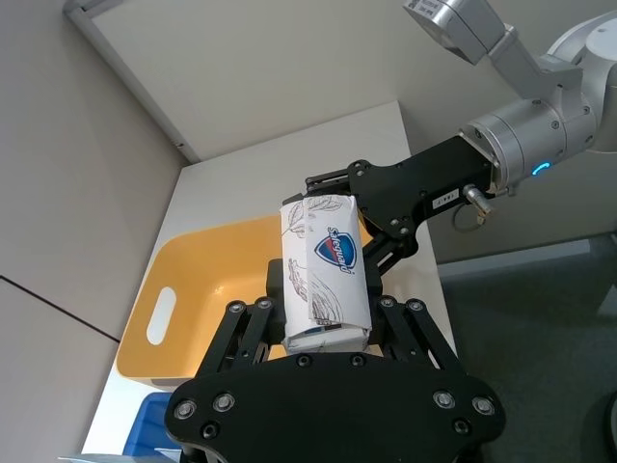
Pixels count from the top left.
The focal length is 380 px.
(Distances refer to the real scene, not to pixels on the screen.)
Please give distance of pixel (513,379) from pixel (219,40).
Close to 113.5 centimetres.
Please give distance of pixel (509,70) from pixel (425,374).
Close to 19.4 centimetres.
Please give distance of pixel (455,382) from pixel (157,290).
Close to 46.1 centimetres.
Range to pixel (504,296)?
Around 124.3 centimetres.
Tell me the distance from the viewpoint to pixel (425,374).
11.1 centimetres from the camera.
